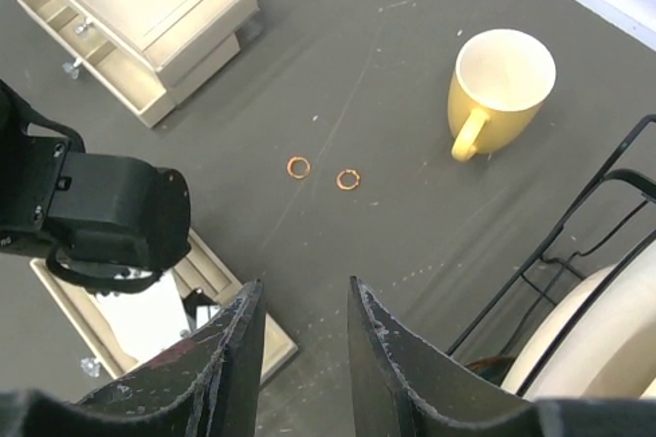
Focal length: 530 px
To reach the yellow mug from the image centre, should the gripper move towards or away from the image's left edge? -> away from
Which side, left or right, should the arm veer to deliberately nudge the yellow mug? -> right
